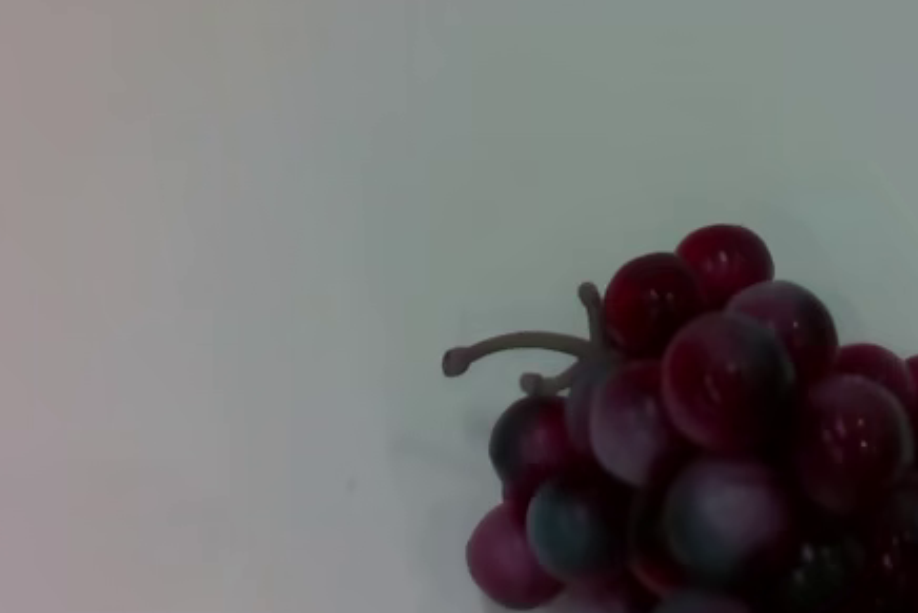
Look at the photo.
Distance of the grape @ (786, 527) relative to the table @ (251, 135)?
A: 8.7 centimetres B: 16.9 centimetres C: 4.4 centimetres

B

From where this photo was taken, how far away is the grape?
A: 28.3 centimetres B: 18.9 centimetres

B

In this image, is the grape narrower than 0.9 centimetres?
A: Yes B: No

B

